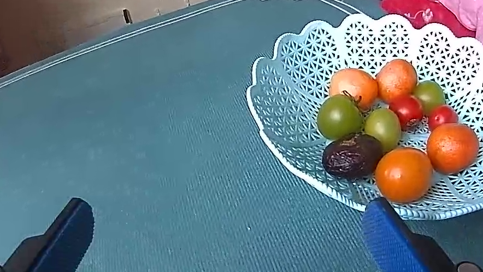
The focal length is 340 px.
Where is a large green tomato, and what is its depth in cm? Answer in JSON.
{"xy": [339, 117], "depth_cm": 23.2}
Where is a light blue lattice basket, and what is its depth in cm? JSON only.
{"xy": [288, 91], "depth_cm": 26.7}
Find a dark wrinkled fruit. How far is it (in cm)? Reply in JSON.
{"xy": [352, 157], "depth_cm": 20.3}
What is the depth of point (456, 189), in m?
0.183
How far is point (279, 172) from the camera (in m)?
0.248
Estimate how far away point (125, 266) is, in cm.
20.4
